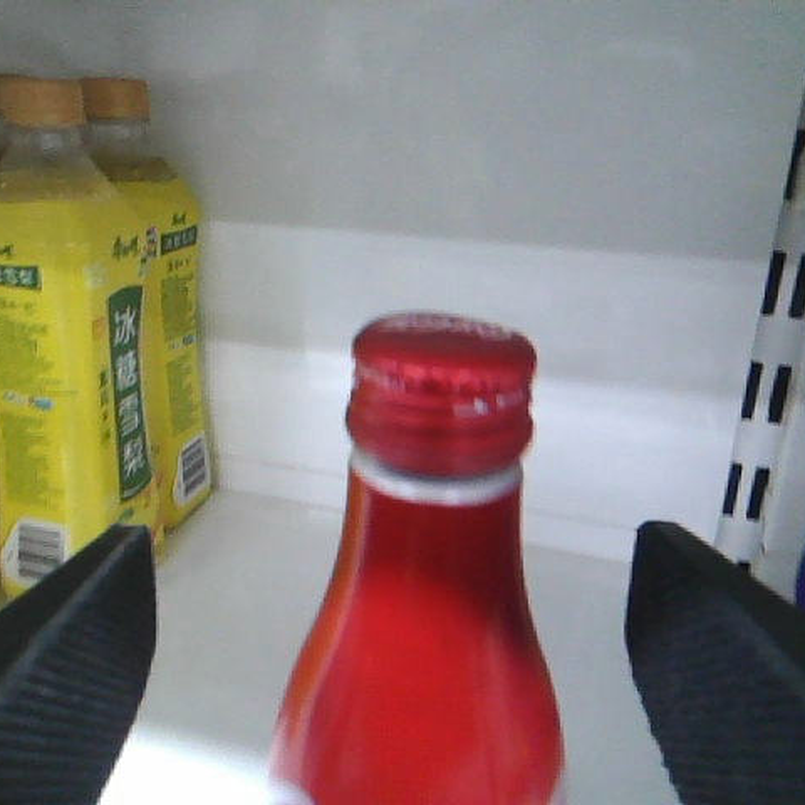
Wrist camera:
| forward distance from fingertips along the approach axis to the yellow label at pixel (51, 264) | 20.5 centimetres |
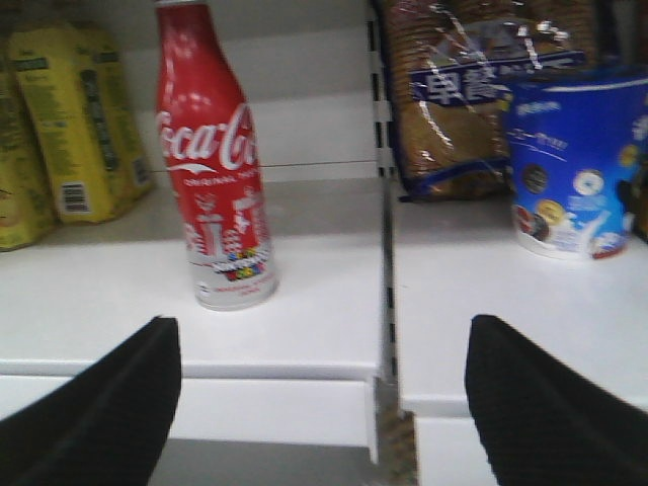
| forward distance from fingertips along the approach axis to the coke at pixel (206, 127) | 16.0 centimetres |
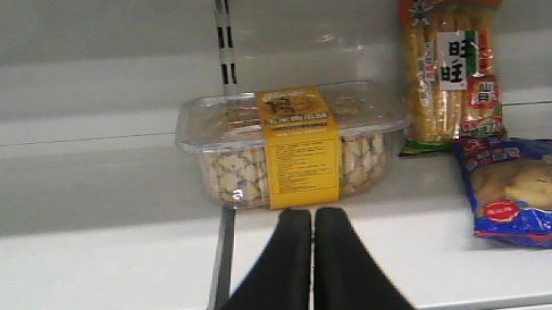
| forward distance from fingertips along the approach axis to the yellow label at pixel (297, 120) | 41.8 centimetres |
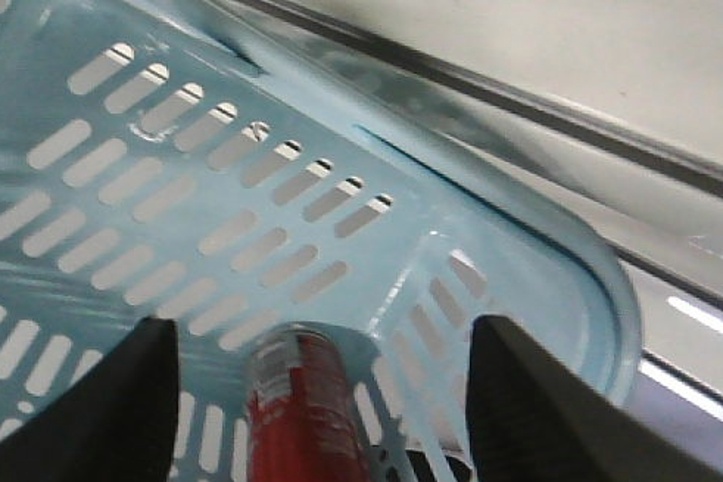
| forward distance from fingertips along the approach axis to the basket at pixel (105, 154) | 24.1 centimetres |
